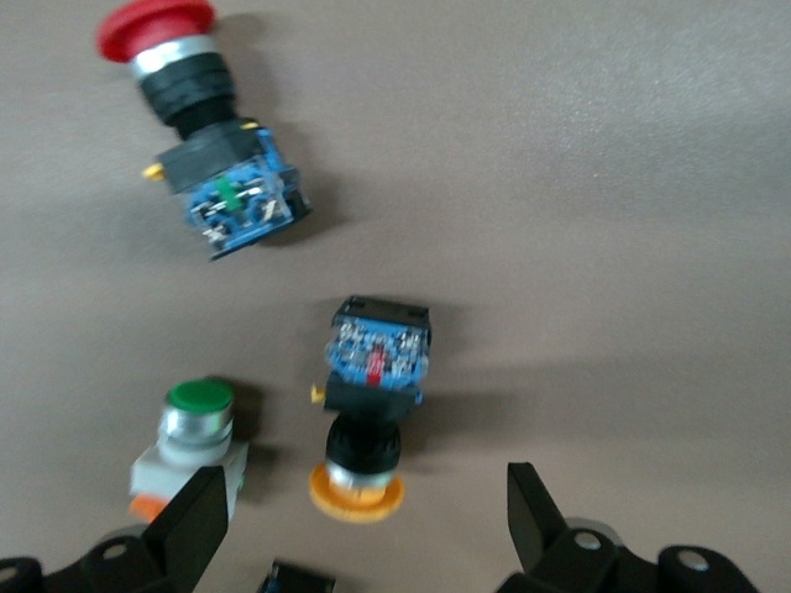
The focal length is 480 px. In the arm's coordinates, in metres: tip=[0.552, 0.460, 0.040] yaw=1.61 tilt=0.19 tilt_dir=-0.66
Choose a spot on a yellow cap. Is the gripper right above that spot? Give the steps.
Yellow cap: pixel (352, 505)
Spot straight below the gripper: (373, 450)
Error right in the picture ≈ -0.008 m
Error up in the picture ≈ -0.024 m
Picture right, in the arm's axes = (cos(yaw), sin(yaw)) = (cos(1.61), sin(1.61)) = (-0.039, 0.999)
Picture up, in the arm's axes = (-sin(yaw), cos(yaw)) = (-0.999, -0.039)
Move = error right × picture right + error up × picture up = -0.008 × (-0.039, 0.999) + (-0.024) × (-0.999, -0.039) = (0.024, -0.007) m
Target = tip + move = (0.552, 0.460) + (0.024, -0.007) = (0.576, 0.453) m
Length of the move = √(0.024² + (-0.007)²) = 0.025 m
Lined up (within 0.02 m)? 0.025 ≥ 0.02, so no
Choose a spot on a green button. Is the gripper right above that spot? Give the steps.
Green button: pixel (204, 395)
Spot straight below the gripper: (373, 450)
Error right in the picture ≈ -0.071 m
Error up in the picture ≈ 0.013 m
Picture right, in the arm's axes = (cos(yaw), sin(yaw)) = (cos(1.61), sin(1.61)) = (-0.039, 0.999)
Picture up, in the arm's axes = (-sin(yaw), cos(yaw)) = (-0.999, -0.039)
Move = error right × picture right + error up × picture up = -0.071 × (-0.039, 0.999) + 0.013 × (-0.999, -0.039) = (-0.010, -0.071) m
Target = tip + move = (0.552, 0.460) + (-0.010, -0.071) = (0.542, 0.389) m
Length of the move = √((-0.010)² + (-0.071)²) = 0.072 m
Lined up (within 0.02 m)? 0.072 ≥ 0.02, so no
